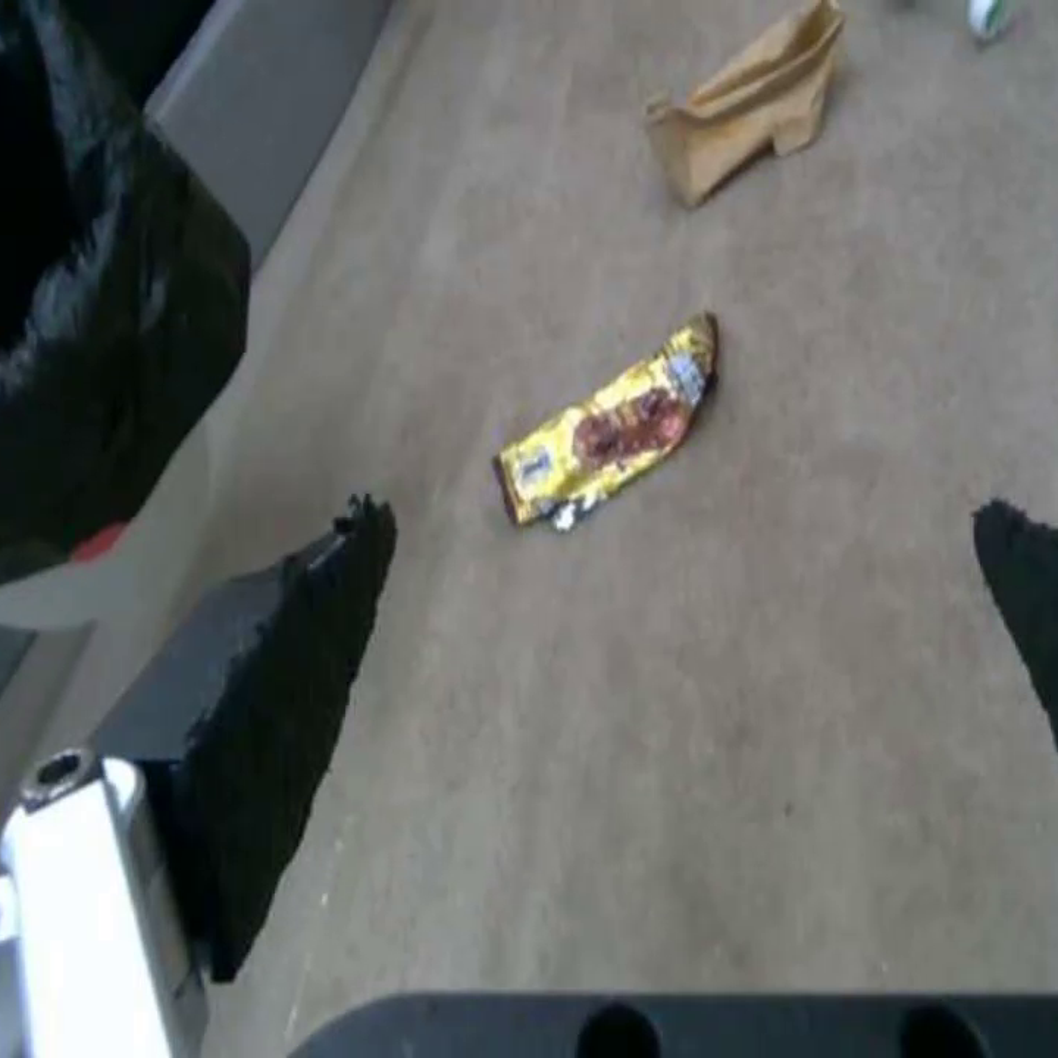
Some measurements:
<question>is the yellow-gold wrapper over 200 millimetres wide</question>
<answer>no</answer>
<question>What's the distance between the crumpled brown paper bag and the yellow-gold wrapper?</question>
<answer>approx. 272 millimetres</answer>
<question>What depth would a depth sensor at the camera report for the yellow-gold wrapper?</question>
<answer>approx. 583 millimetres</answer>
